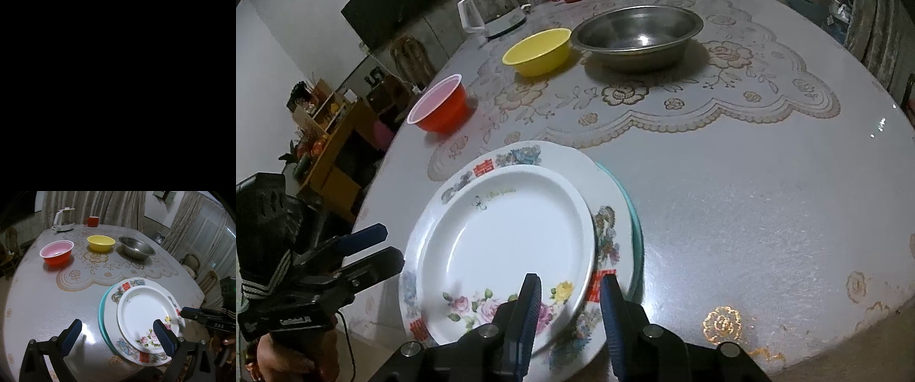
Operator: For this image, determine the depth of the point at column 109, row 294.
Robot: 169 millimeters
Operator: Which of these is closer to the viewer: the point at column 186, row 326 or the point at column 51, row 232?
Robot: the point at column 186, row 326
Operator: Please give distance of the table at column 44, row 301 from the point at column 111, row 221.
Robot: 2004 millimeters
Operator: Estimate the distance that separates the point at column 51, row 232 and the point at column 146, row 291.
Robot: 710 millimeters
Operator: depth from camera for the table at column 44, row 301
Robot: 160 millimeters
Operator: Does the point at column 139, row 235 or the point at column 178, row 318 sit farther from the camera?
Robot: the point at column 139, row 235
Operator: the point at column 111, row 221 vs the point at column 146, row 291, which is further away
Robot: the point at column 111, row 221
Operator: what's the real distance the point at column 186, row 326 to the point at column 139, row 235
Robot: 801 millimeters
